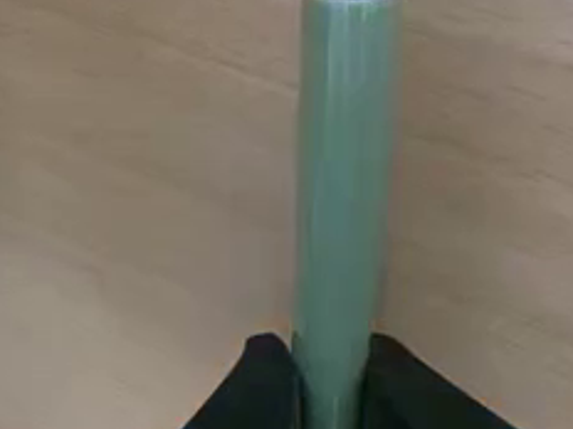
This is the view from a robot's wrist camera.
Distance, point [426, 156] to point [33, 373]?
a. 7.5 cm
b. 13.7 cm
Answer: a
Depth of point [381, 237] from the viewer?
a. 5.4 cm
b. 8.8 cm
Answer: b
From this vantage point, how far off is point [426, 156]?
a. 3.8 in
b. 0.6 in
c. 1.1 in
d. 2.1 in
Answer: a
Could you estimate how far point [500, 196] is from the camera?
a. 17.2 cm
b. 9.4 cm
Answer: b
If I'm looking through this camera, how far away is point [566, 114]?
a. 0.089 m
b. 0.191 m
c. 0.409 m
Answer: a
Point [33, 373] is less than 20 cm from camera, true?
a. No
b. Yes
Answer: b
